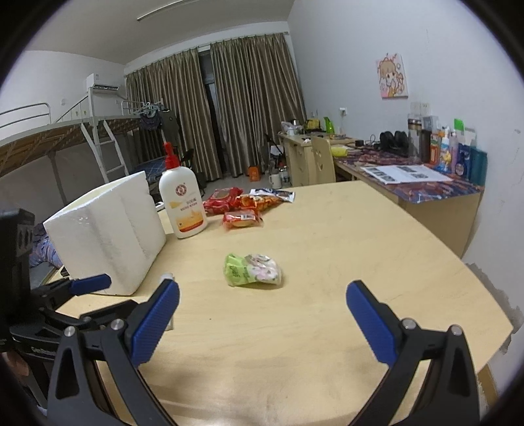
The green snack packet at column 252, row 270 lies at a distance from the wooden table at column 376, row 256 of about 190mm.
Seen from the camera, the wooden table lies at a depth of 271mm.
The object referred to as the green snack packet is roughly 74mm long.
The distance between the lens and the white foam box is 215mm.
